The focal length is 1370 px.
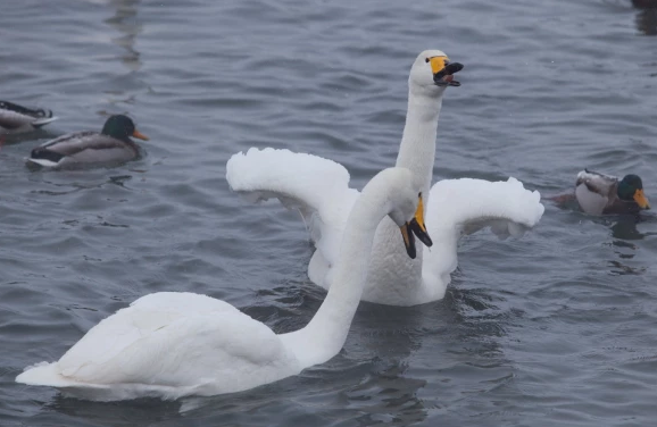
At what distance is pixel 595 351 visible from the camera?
9.20 meters

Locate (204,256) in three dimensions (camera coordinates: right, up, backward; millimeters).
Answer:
(-984, -337, -10798)

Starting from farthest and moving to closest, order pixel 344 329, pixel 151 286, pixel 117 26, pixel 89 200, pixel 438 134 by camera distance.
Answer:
pixel 117 26, pixel 438 134, pixel 89 200, pixel 151 286, pixel 344 329

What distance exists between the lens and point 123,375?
300 inches

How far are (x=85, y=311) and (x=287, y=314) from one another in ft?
4.65

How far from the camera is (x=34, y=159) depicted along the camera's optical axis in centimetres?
1283

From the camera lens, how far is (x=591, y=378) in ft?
28.6

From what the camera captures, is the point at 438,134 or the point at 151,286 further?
the point at 438,134

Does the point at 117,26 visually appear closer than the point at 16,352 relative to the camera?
No

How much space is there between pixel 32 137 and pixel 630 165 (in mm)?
6051

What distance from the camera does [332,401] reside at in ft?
26.7

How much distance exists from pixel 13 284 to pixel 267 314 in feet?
6.08

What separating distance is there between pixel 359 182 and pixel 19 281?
3.88 meters

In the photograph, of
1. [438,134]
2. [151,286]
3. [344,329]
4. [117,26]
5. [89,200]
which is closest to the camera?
[344,329]

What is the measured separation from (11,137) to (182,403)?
21.4 ft

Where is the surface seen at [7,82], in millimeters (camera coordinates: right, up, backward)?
(-3660, 1497, -15561)

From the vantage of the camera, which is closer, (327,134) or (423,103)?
(423,103)

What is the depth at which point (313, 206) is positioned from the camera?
10140 mm

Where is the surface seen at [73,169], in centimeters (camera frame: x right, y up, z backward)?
(-243, 42, -1303)

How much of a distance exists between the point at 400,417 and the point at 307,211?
277cm

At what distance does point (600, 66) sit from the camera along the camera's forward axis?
16712 mm

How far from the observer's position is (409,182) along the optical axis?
838 cm

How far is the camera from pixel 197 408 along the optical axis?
7.90m
